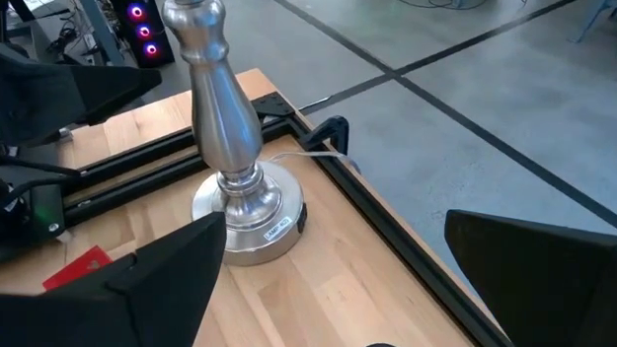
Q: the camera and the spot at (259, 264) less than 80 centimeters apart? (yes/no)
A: Yes.
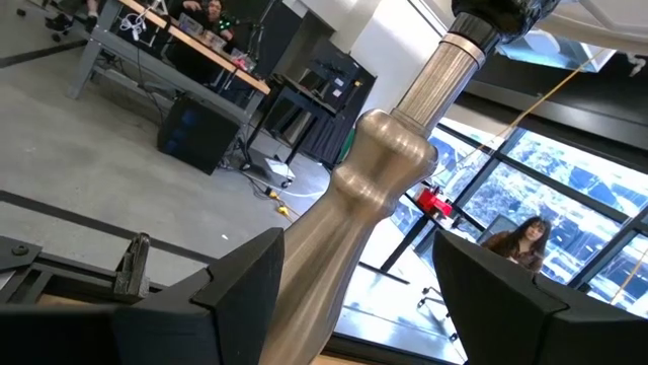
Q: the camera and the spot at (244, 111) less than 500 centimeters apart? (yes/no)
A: Yes.
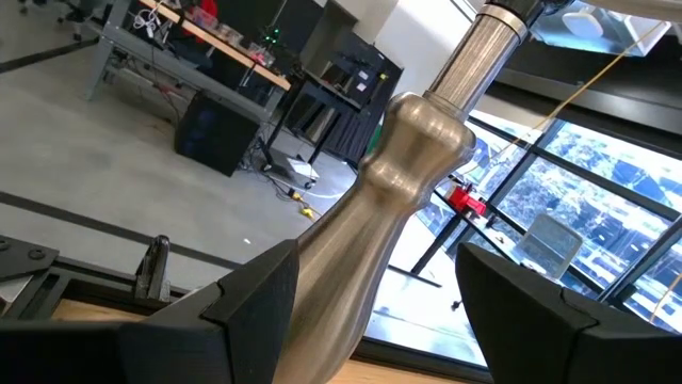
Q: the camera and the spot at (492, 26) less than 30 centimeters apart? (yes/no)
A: Yes.
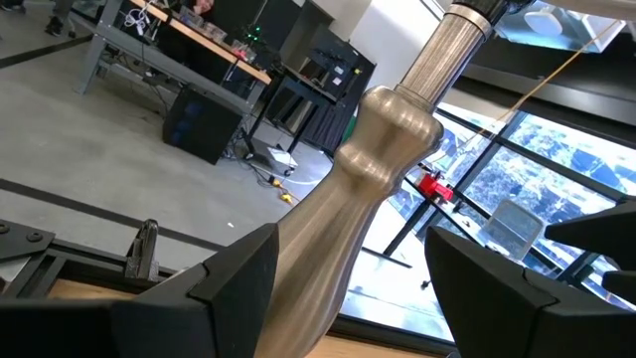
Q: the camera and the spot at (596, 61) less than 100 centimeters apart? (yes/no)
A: No.
